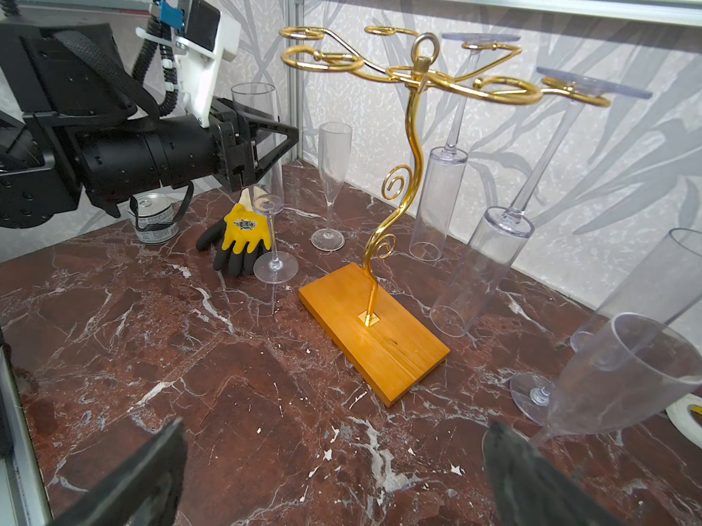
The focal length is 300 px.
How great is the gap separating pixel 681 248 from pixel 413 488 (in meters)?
0.312

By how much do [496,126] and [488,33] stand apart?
0.141 m

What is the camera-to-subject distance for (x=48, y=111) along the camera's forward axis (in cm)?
20.5

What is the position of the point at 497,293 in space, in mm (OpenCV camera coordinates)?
(263, 51, 552)

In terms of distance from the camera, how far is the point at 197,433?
0.326 meters

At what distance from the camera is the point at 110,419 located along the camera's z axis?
32.4cm

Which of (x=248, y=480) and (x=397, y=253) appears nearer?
(x=248, y=480)

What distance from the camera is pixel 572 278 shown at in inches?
23.31

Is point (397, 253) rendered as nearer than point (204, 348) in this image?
No

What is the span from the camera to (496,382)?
1.384 feet

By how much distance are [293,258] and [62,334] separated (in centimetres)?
35.5

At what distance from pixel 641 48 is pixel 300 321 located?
23.17 inches

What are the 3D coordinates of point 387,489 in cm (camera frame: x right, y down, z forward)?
(3.8, 22.3, 31.3)

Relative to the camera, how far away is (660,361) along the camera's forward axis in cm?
23.1

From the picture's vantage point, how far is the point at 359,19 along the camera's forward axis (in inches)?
25.42

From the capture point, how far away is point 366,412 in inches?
14.50

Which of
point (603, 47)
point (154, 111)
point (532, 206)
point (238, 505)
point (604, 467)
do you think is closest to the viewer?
point (154, 111)

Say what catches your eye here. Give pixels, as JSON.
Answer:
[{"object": "wine glass", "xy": [276, 270]}]
